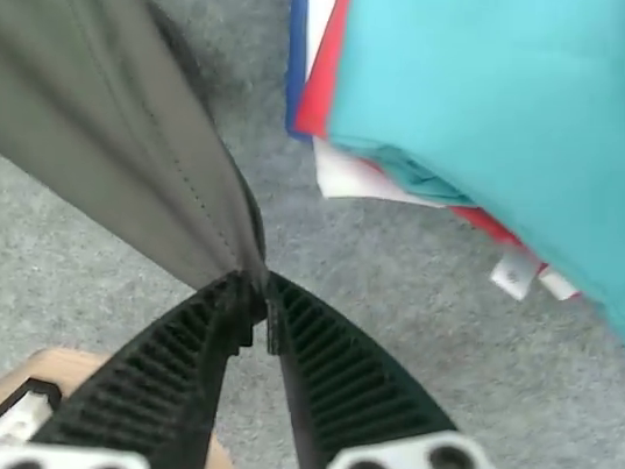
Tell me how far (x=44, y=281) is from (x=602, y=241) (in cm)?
21.6

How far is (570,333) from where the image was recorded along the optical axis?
26.2 centimetres

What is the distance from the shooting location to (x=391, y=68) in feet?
0.444

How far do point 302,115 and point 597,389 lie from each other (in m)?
0.218

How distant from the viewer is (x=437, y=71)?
13.4 centimetres

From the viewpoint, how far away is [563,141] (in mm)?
135

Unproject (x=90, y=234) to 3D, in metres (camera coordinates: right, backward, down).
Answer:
(-0.096, -0.225, 0.000)

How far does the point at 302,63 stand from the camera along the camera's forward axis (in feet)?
0.597

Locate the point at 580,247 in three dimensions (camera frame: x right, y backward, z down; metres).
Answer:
(0.070, -0.144, 0.003)

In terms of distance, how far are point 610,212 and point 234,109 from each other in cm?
13.4

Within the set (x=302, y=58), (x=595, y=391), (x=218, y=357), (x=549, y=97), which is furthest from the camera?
(x=595, y=391)

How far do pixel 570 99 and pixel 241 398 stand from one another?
20.0cm

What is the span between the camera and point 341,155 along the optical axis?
0.563 ft

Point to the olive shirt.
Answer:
[92,120]

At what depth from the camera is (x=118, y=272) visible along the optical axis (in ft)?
0.766

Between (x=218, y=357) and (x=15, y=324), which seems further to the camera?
(x=15, y=324)

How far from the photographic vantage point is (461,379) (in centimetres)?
27.0
